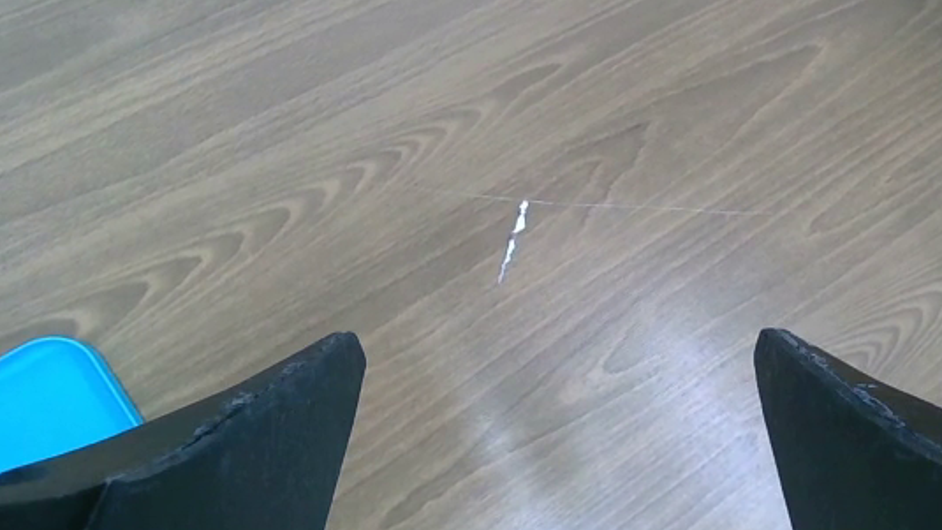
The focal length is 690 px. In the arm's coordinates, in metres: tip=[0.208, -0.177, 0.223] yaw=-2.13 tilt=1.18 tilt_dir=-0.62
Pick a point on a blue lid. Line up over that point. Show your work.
Blue lid: at (62, 402)
Spot straight below the gripper: (498, 419)
Gap right in the picture ~ -0.205 m
Gap up in the picture ~ 0.006 m
Picture right, in the arm's axes = (cos(yaw), sin(yaw)) = (cos(-2.13), sin(-2.13)) = (-0.531, -0.848)
Picture up, in the arm's axes = (-sin(yaw), cos(yaw)) = (0.848, -0.531)
Move = gap right * picture right + gap up * picture up = -0.205 * (-0.531, -0.848) + 0.006 * (0.848, -0.531) = (0.114, 0.171) m
Target = tip + move = (0.208, -0.177) + (0.114, 0.171) = (0.322, -0.006) m
Length of the move = sqrt(0.114**2 + 0.171**2) = 0.206 m
Already lined up (within 0.02 m)? 0.206 >= 0.02, so no
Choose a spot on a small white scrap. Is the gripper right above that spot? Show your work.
Small white scrap: at (520, 220)
Spot straight below the gripper: (498, 419)
Gap right in the picture ~ 0.010 m
Gap up in the picture ~ 0.108 m
Picture right, in the arm's axes = (cos(yaw), sin(yaw)) = (cos(-2.13), sin(-2.13)) = (-0.531, -0.848)
Picture up, in the arm's axes = (-sin(yaw), cos(yaw)) = (0.848, -0.531)
Move = gap right * picture right + gap up * picture up = 0.010 * (-0.531, -0.848) + 0.108 * (0.848, -0.531) = (0.086, -0.066) m
Target = tip + move = (0.208, -0.177) + (0.086, -0.066) = (0.294, -0.243) m
Length of the move = sqrt(0.086**2 + (-0.066)**2) = 0.108 m
Lined up (within 0.02 m)? 0.108 >= 0.02, so no
